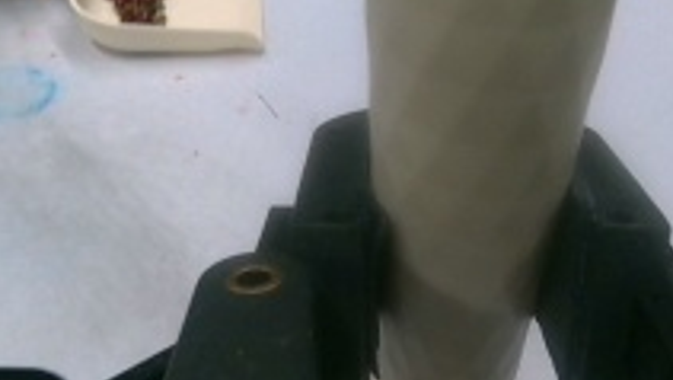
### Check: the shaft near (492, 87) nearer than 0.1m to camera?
Yes

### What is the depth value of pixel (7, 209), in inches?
About 12.2in from the camera.

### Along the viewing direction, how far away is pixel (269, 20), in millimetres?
Estimated at 410mm.

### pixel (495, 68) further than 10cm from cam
No

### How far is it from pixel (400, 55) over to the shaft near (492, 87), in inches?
Roughly 0.4in in a straight line.

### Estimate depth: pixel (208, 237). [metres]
About 0.300m from the camera.

